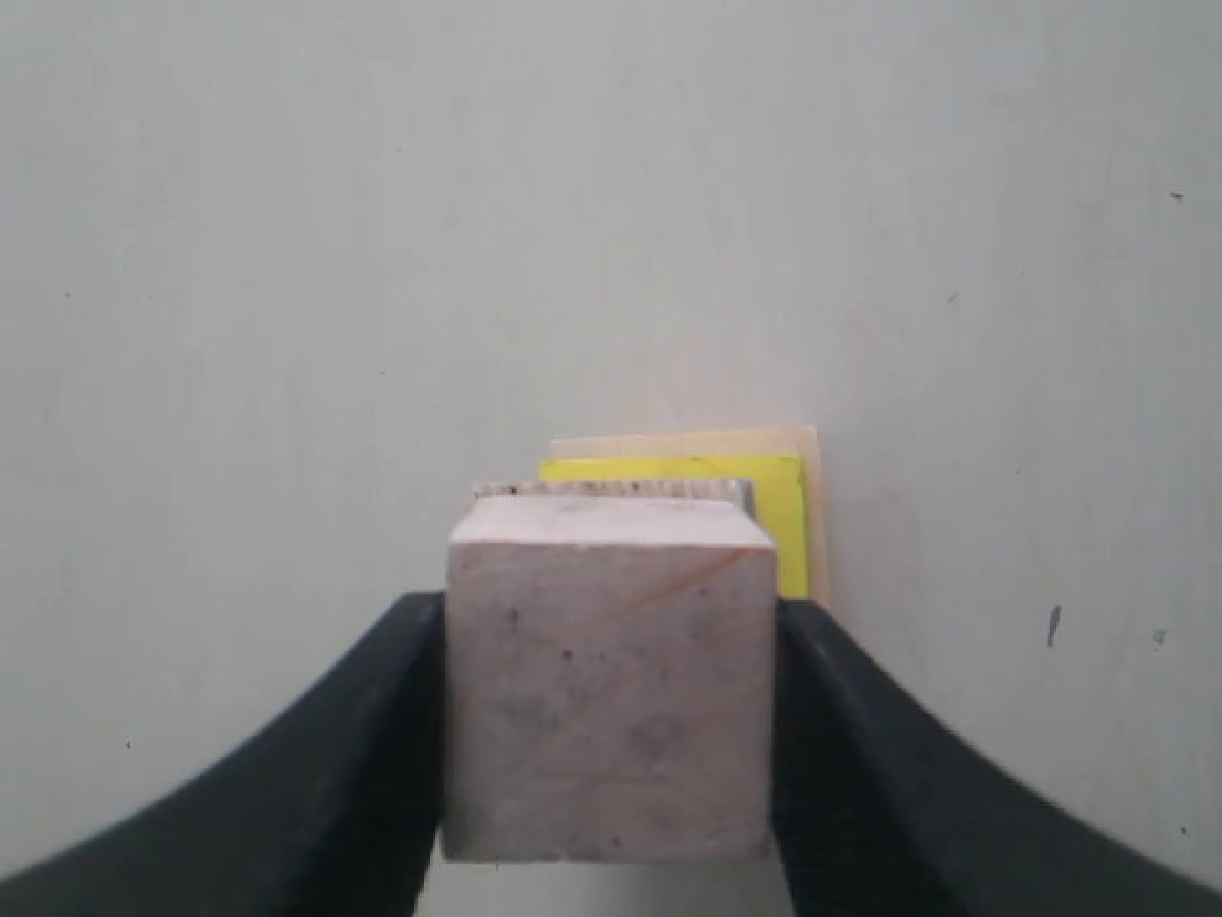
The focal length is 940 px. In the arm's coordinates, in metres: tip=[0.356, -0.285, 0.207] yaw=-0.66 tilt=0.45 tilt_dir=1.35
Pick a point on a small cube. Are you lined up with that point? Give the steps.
Small cube: at (613, 619)
Spot straight below the gripper: (620, 666)
Offset right in the picture ≈ 0.002 m
Offset up in the picture ≈ 0.008 m
Picture right, in the arm's axes = (cos(yaw), sin(yaw)) = (cos(-0.66), sin(-0.66)) = (0.790, -0.613)
Picture up, in the arm's axes = (-sin(yaw), cos(yaw)) = (0.613, 0.790)
Move = offset right · picture right + offset up · picture up = 0.002 · (0.790, -0.613) + 0.008 · (0.613, 0.790) = (0.006, 0.005) m
Goal = tip + move = (0.356, -0.285) + (0.006, 0.005) = (0.362, -0.280) m
Distance to move = √(0.006² + 0.005²) = 0.008 m
Lined up (within 0.02 m)? 0.008 < 0.02, so yes
